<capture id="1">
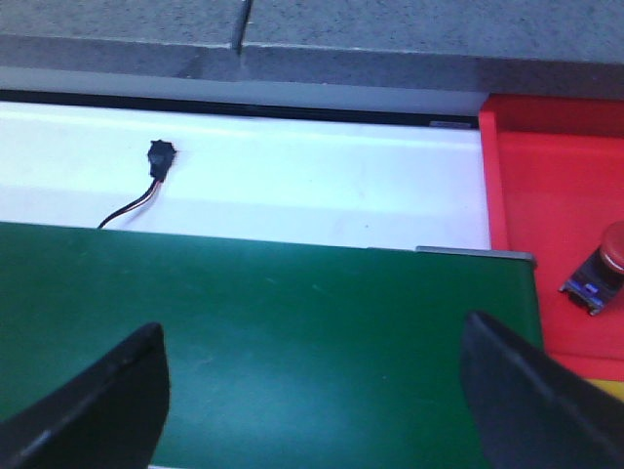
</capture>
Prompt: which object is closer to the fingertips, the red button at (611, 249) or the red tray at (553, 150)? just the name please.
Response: red button

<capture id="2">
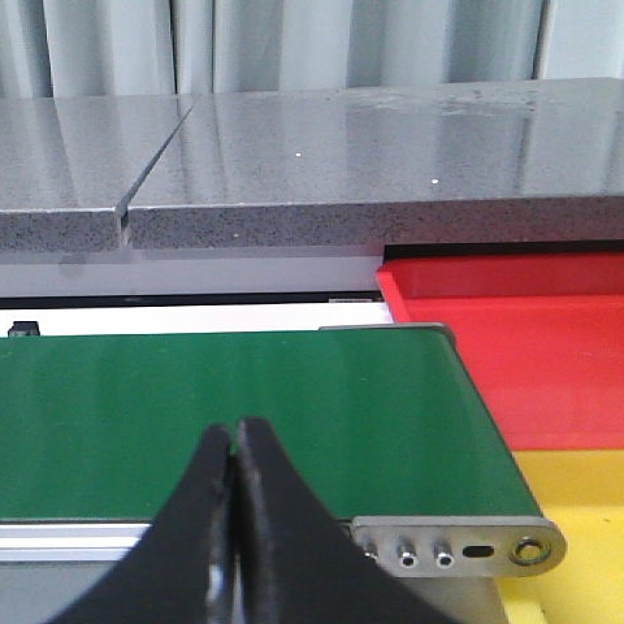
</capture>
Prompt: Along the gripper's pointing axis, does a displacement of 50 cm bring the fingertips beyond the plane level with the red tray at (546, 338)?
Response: yes

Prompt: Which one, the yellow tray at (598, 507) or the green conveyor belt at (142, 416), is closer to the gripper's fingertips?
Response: green conveyor belt

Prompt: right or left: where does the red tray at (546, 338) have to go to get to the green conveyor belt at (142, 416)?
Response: left

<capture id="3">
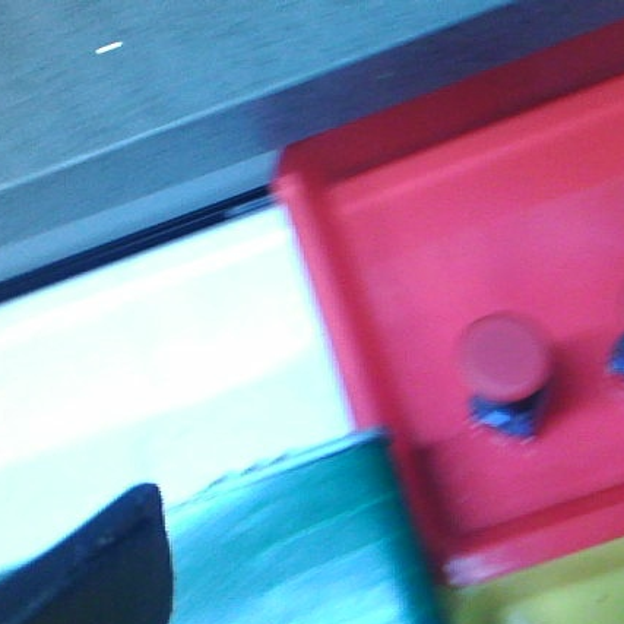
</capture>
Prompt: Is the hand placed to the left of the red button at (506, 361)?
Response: yes

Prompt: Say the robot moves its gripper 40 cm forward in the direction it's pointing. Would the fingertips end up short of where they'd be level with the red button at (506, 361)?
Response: no

